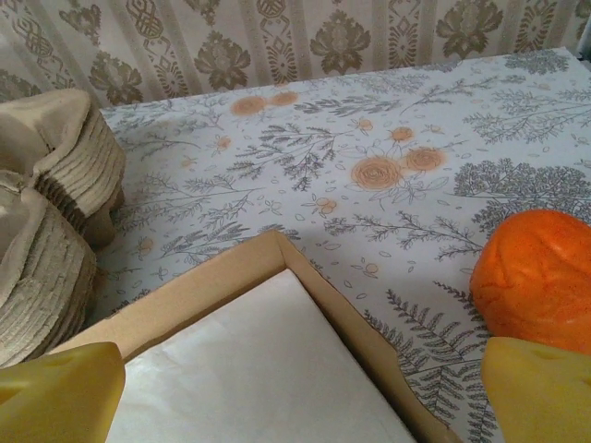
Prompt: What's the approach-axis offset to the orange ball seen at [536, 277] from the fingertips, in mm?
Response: 65 mm

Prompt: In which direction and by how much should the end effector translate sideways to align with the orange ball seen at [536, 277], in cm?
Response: right: 10.7 cm

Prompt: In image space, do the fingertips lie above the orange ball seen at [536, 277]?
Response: no

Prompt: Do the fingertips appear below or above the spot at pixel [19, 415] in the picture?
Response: above

